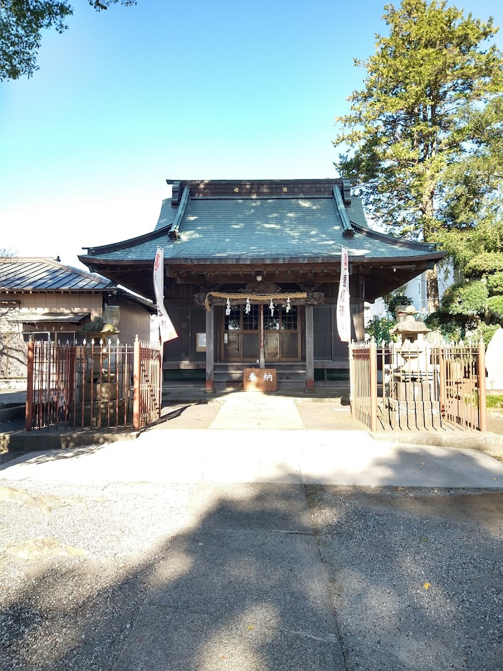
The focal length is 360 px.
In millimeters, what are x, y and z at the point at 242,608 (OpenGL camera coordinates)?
(-57, -1701, -2271)

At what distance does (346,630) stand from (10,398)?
11.2 metres

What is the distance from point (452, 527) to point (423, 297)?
34684mm

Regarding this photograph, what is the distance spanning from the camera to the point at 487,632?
210 cm

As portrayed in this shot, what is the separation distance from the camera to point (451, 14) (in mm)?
18094

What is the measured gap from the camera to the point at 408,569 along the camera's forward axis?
270cm

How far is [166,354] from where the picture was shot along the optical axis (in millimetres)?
12375

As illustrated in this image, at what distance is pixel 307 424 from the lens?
23.5 ft

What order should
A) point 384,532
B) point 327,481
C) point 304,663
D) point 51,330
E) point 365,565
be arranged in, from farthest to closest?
point 51,330 > point 327,481 > point 384,532 > point 365,565 > point 304,663

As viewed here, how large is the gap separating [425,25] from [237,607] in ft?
80.9

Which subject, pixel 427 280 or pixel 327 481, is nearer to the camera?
pixel 327 481

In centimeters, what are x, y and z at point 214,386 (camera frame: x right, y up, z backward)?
(-118, -161, -1154)

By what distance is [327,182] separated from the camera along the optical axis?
15.2 metres

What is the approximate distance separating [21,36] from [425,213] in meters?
17.4

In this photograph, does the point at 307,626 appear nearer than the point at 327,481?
Yes

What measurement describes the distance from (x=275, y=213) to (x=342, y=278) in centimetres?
607

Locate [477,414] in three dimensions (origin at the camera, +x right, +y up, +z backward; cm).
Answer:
(404, -141, -652)

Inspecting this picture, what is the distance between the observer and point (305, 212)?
14.4 meters

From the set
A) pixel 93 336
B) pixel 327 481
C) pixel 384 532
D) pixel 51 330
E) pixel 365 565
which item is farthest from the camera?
pixel 51 330

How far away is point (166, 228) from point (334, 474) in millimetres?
10876

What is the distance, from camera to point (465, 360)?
21.1 ft

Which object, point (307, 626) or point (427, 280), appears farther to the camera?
point (427, 280)

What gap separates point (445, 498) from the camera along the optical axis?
4.05 metres
